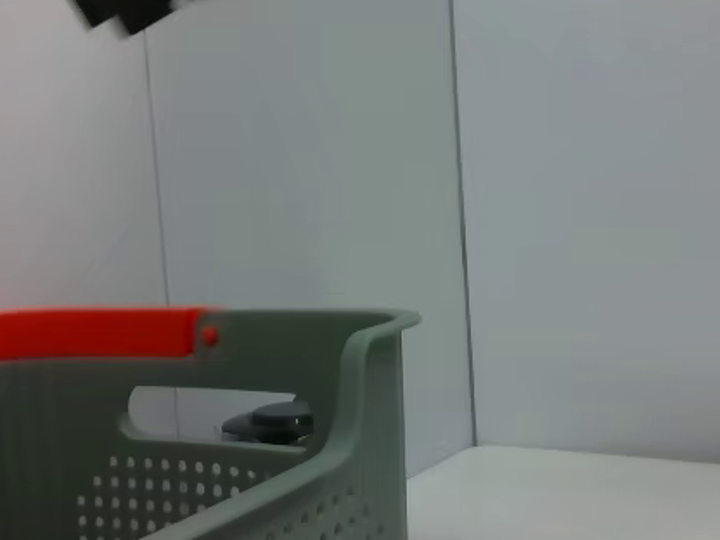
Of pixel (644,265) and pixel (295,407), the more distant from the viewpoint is pixel (644,265).
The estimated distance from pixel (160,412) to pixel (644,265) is 43 centimeters.
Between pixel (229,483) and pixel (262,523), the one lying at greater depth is pixel (229,483).
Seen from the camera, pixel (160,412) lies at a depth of 65 centimeters.
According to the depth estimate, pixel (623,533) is 71 centimeters from the camera.
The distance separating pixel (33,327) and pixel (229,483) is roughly 13 centimeters.
